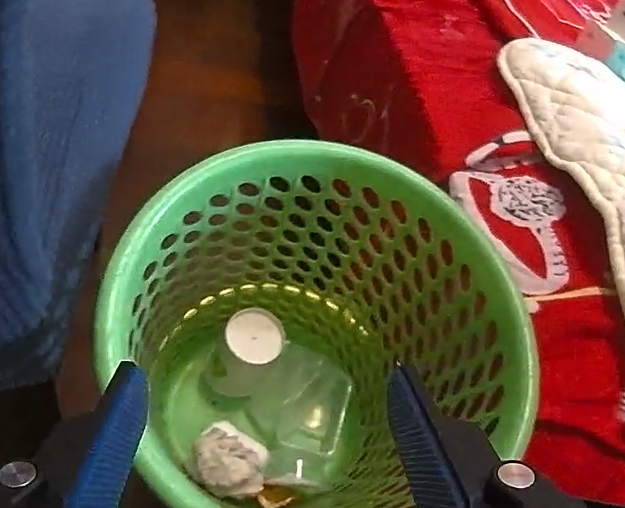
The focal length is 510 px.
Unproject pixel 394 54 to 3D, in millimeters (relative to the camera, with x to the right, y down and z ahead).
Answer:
(96, -224, 545)

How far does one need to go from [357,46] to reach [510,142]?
31.1 cm

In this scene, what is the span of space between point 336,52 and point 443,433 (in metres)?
0.718

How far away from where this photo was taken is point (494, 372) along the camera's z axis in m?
0.330

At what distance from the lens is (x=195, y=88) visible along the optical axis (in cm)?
107.3

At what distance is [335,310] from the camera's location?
483 mm

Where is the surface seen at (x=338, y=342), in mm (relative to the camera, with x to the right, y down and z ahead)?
(26, 87, 503)

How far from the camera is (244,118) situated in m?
1.056

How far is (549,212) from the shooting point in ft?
1.261

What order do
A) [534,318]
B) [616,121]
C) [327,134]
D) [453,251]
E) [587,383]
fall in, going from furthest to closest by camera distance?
[327,134] → [616,121] → [453,251] → [534,318] → [587,383]

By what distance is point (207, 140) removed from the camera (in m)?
0.990

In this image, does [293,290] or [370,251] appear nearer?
[370,251]

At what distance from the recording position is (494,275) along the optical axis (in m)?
0.341

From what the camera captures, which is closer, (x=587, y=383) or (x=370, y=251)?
(x=587, y=383)

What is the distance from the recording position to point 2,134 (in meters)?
0.123

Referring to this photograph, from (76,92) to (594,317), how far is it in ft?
1.343

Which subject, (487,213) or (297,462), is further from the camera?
(297,462)

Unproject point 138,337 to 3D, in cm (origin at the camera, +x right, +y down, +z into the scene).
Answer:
(-10.3, 5.0, 29.0)

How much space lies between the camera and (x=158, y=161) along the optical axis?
36.29 inches

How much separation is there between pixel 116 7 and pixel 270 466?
1.476 ft

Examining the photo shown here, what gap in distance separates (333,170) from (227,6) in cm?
119.3

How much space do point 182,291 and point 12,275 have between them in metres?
0.191

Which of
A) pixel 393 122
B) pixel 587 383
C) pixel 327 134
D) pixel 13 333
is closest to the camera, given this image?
pixel 13 333
